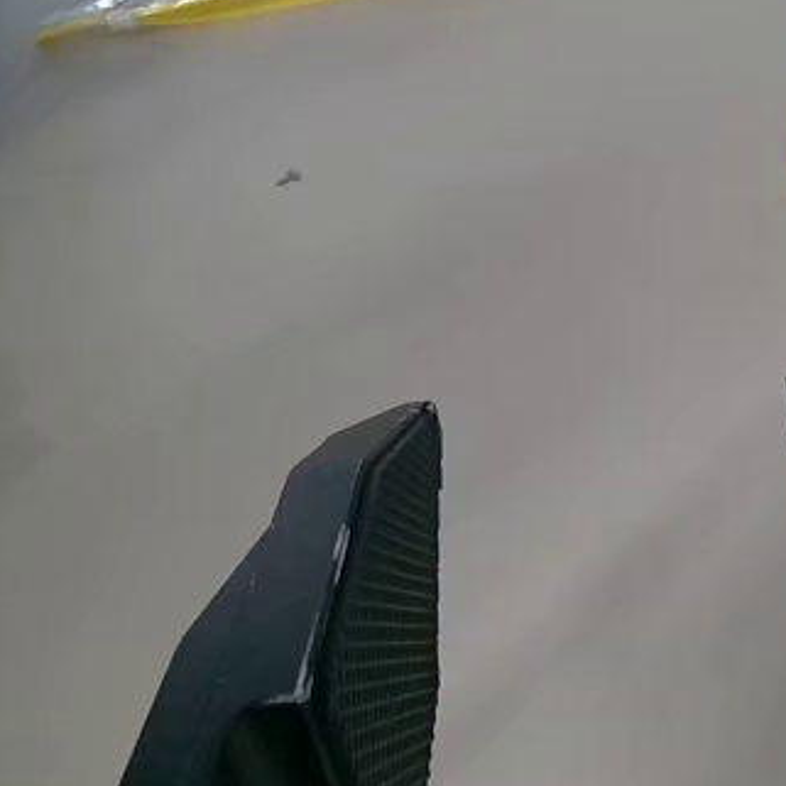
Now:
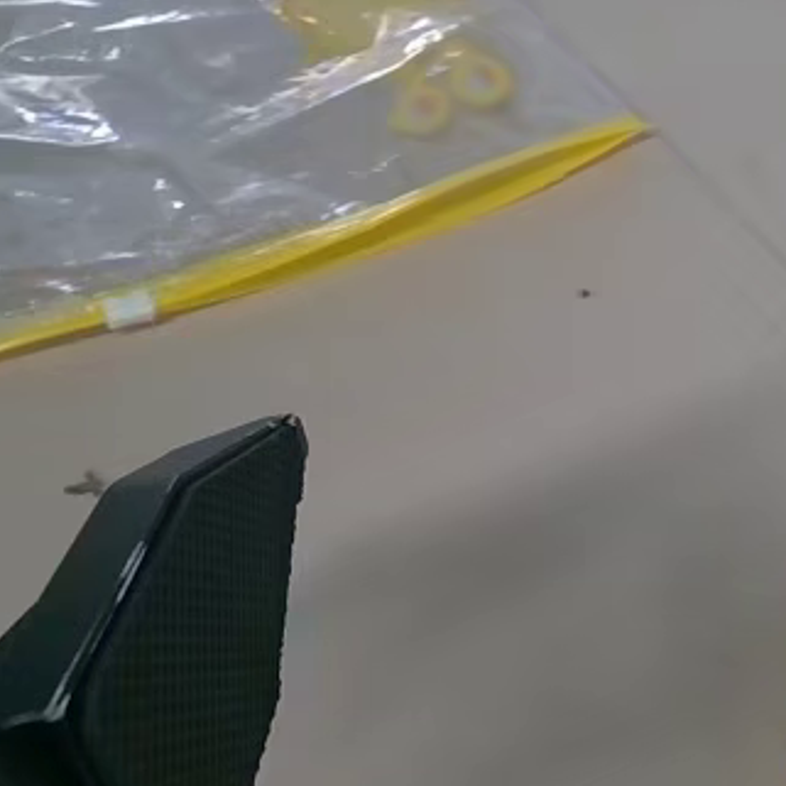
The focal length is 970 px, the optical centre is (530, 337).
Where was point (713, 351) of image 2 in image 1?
out of view
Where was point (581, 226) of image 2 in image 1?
out of view
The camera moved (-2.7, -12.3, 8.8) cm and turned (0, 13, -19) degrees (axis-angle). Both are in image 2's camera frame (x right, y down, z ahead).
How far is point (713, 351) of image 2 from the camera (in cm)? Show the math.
In image 1: out of view, so can't triangulate
Depth ≈ 26.2 cm
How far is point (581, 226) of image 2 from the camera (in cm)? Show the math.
In image 1: out of view, so can't triangulate
Depth ≈ 28.0 cm
